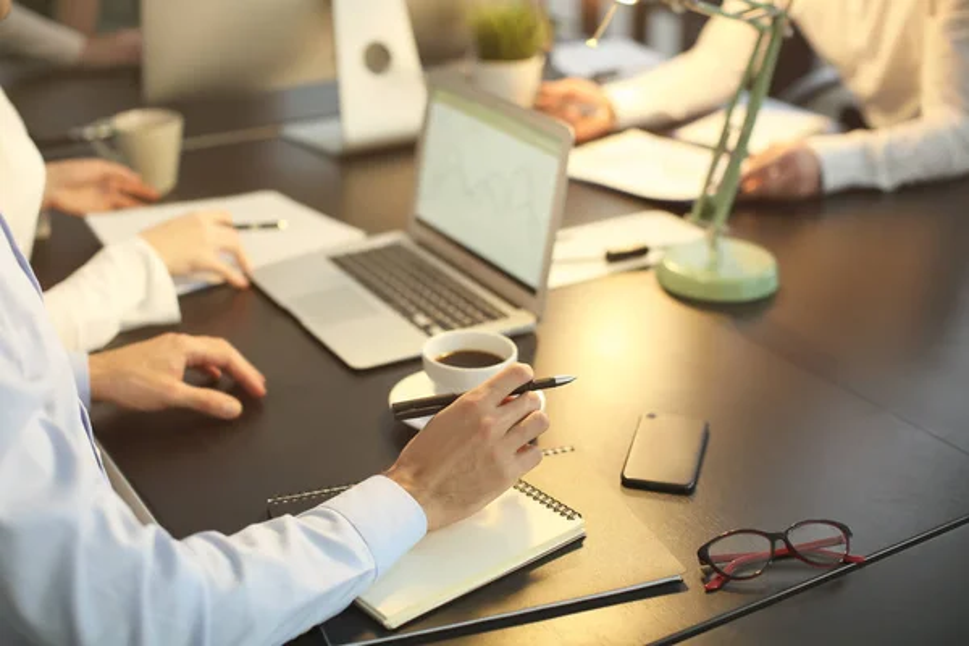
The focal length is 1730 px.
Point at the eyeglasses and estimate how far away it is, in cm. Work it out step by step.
Location: (764, 549)
Endpoints: (700, 562), (850, 538)
Size in the image = √((850 − 700)² + (562 − 538)²) = 152 px
Actual size ≈ 12.1 cm
Depth = focal length × actual size ÷ size in the image = 1730 × 12.1 ÷ 152 = 137.7 cm
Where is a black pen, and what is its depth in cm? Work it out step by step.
Location: (449, 399)
Endpoints: (393, 411), (574, 378)
Size in the image = √((574 − 393)² + (411 − 378)²) = 184 px
Actual size ≈ 15.6 cm
Depth = focal length × actual size ÷ size in the image = 1730 × 15.6 ÷ 184 = 146.7 cm
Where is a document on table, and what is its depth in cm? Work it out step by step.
Location: (241, 210)
Endpoints: (89, 223), (364, 236)
Size in the image = √((364 − 89)² + (236 − 223)²) = 275 px
Actual size ≈ 31.8 cm
Depth = focal length × actual size ÷ size in the image = 1730 × 31.8 ÷ 275 = 200.1 cm
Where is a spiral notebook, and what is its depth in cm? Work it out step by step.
Location: (472, 554)
Endpoints: (364, 609), (566, 506)
Size in the image = √((566 − 364)² + (609 − 506)²) = 227 px
Actual size ≈ 17.9 cm
Depth = focal length × actual size ÷ size in the image = 1730 × 17.9 ÷ 227 = 136.4 cm
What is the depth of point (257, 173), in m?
2.218
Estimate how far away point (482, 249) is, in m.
1.779
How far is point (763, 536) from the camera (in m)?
1.389
